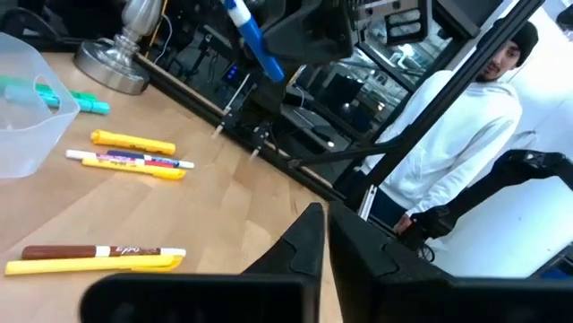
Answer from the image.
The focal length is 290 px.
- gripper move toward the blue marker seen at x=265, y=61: 2.7 cm left / 5.4 cm up / 12.1 cm forward.
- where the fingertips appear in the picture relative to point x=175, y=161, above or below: Below.
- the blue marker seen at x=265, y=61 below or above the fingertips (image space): Above.
